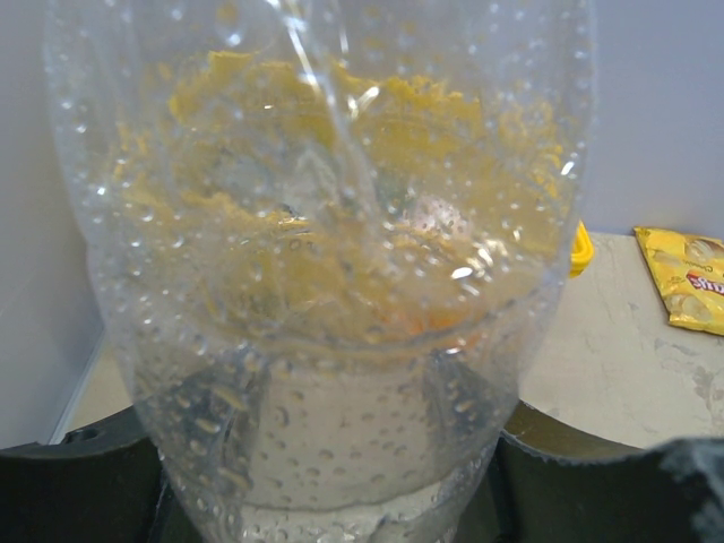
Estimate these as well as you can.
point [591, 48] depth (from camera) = 59.1cm
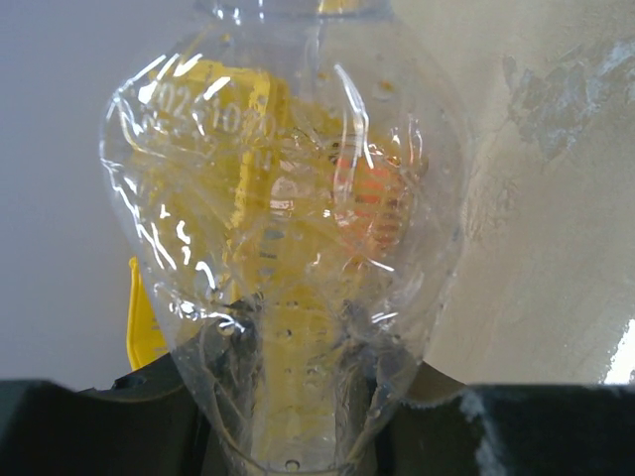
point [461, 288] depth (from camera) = 41.5cm
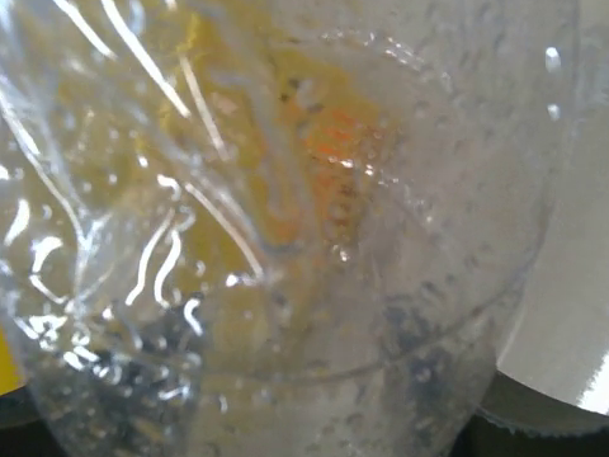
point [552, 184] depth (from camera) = 35.0cm
